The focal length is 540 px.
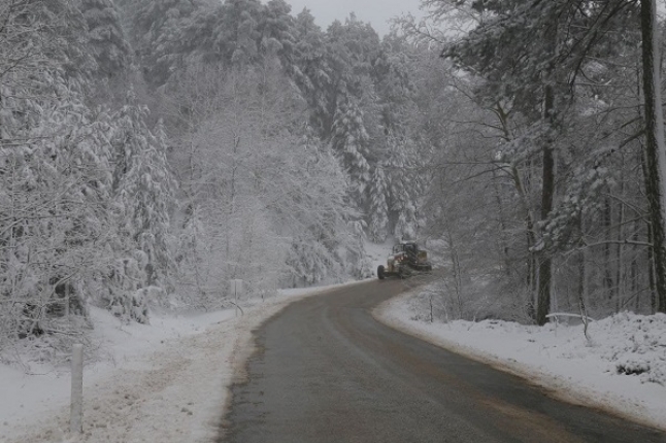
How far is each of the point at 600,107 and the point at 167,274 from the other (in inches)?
617

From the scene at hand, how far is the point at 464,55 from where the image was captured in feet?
36.5

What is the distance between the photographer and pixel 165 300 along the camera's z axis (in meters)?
19.4

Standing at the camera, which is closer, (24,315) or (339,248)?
(24,315)

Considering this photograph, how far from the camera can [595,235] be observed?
13.0 metres

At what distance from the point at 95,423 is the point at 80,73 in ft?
94.7

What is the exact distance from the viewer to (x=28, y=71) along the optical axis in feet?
28.5

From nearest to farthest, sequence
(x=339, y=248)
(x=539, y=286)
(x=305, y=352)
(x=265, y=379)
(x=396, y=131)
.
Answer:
(x=265, y=379) < (x=305, y=352) < (x=539, y=286) < (x=339, y=248) < (x=396, y=131)

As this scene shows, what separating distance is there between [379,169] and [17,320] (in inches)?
1867

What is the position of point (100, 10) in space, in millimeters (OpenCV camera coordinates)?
(-17084, -15495, 39515)

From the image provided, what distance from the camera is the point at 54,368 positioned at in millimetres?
9373

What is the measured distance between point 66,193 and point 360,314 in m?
13.0

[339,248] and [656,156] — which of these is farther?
[339,248]

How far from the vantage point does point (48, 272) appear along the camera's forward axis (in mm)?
9281

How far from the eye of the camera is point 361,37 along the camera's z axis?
63.2 meters

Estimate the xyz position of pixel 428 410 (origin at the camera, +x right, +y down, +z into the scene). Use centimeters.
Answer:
(117, 233, 661)

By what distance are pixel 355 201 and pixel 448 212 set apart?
36309mm

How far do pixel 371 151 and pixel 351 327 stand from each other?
138 ft

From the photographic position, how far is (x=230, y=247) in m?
27.2

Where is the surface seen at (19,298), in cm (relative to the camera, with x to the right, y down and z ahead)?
(-512, 125, 877)

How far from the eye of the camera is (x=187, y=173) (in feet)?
111

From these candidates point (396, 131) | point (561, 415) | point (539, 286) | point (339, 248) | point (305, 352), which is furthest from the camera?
point (396, 131)
